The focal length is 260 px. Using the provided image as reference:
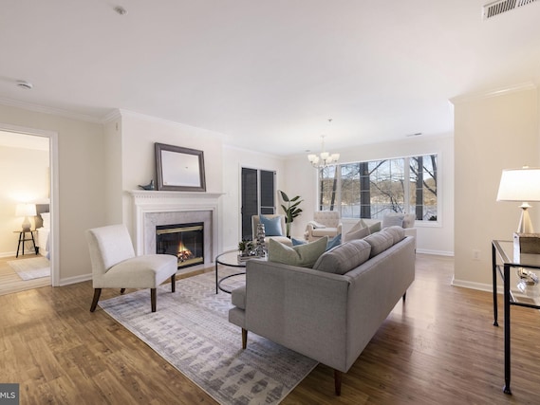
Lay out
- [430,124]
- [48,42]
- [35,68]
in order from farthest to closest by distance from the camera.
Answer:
[430,124] > [35,68] > [48,42]

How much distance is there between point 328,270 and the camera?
1649 millimetres

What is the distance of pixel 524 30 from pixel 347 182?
4.76 meters

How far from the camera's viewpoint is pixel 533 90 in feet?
10.3

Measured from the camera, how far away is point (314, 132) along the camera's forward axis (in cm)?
504

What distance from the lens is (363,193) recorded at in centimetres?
659

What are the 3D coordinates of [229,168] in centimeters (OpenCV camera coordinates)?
(-99, -82, 609)

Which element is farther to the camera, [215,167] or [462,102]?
[215,167]

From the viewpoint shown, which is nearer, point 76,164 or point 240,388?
point 240,388

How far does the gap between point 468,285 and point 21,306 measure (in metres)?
5.55

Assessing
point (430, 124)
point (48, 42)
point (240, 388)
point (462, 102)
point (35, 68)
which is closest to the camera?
point (240, 388)

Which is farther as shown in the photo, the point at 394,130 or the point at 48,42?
the point at 394,130

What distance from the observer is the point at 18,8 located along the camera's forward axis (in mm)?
1667

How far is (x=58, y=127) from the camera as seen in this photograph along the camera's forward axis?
3.56 m

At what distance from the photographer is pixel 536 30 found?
217cm

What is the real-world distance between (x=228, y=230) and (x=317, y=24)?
470 centimetres

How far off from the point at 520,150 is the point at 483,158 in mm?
339

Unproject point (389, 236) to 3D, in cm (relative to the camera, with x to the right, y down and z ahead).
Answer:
(110, 32, 244)

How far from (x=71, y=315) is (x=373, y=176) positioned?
20.6 ft

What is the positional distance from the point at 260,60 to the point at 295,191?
534cm

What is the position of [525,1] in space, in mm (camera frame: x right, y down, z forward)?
(1729, -1369, 1831)

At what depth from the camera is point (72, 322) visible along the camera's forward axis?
2.44m

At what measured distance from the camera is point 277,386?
1.64m
